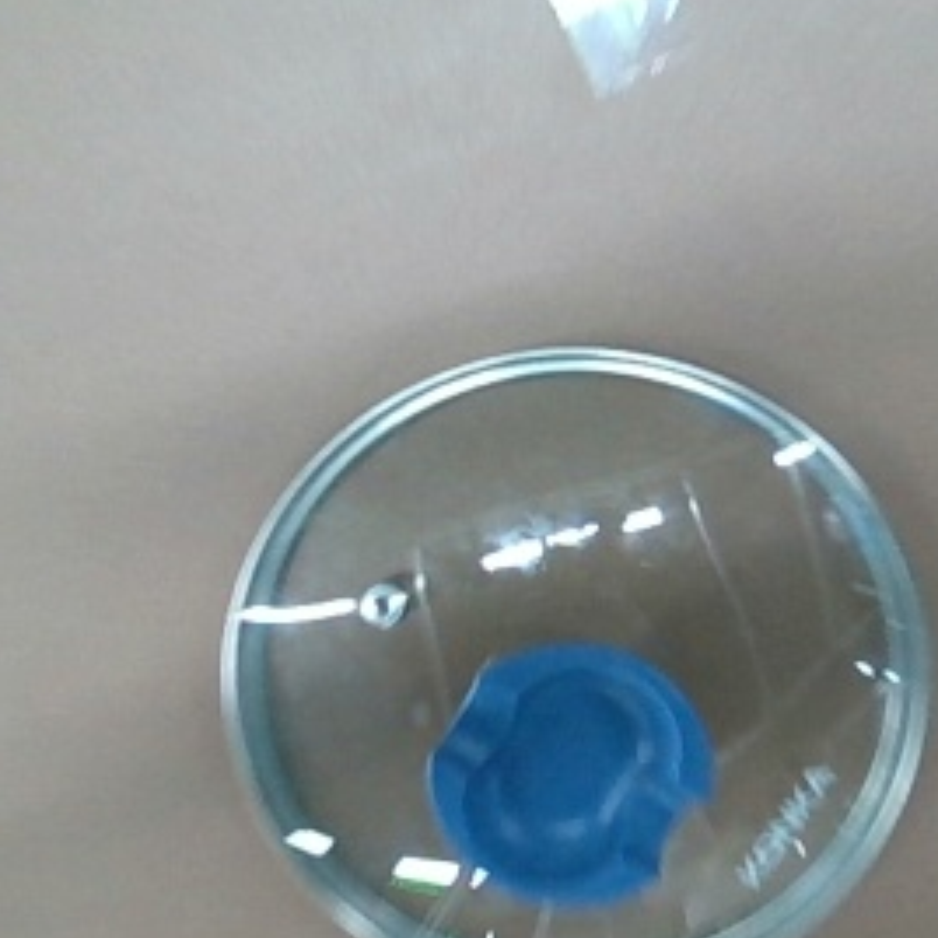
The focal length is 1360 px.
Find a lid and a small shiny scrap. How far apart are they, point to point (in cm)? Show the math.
Lid: at (579, 673), depth ≈ 30.3 cm
Small shiny scrap: at (607, 1), depth ≈ 30.4 cm
Gap across the image ≈ 15.1 cm
Depth gap = 30.4 − 30.3 = 0.1 cm
Total distance = √(gap across the image² + depth gap²) = √(15.1² + 0.1²) = 15.1 cm
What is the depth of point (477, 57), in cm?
30.8
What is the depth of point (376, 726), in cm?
34.6
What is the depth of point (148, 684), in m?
0.346
